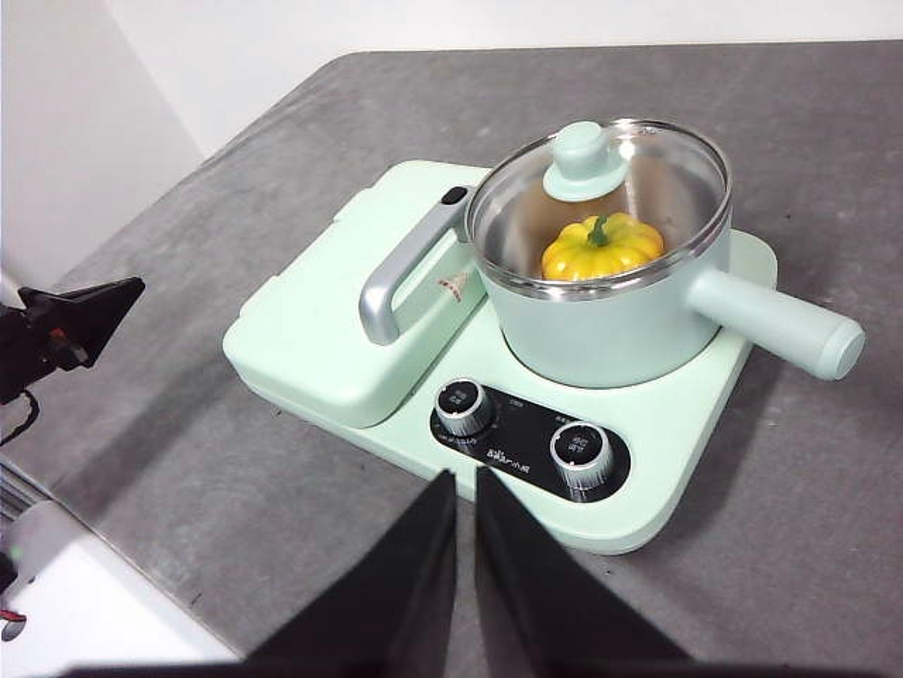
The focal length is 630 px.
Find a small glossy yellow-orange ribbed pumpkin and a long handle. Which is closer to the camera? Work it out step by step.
Small glossy yellow-orange ribbed pumpkin: at (601, 247), depth: about 40.8 cm
Long handle: at (776, 324), depth: about 31.6 cm
Depths: 31.6 < 40.8
Closer: long handle
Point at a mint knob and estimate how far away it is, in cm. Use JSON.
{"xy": [580, 153], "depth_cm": 34.6}
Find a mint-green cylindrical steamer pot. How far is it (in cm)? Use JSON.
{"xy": [607, 326], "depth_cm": 35.3}
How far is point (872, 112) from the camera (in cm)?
57.8
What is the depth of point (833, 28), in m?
0.666
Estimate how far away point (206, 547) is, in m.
0.474
